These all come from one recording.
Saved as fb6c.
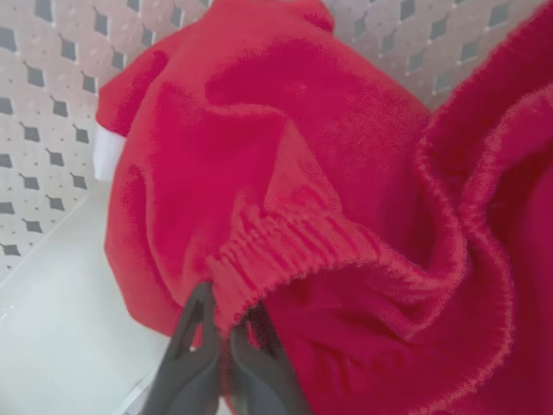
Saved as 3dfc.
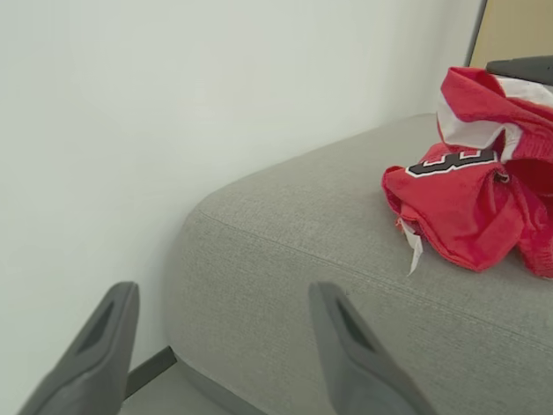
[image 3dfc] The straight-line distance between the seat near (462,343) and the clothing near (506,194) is 14.3 cm.
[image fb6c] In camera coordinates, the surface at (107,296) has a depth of 16.6 cm.
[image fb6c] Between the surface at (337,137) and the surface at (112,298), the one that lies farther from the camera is the surface at (112,298).
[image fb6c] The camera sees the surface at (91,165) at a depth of 17.2 cm.
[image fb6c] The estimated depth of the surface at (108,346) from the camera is 16.1 cm.
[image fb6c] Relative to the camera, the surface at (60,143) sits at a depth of 15.2 cm.
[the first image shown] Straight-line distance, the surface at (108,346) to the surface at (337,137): 11.6 cm.
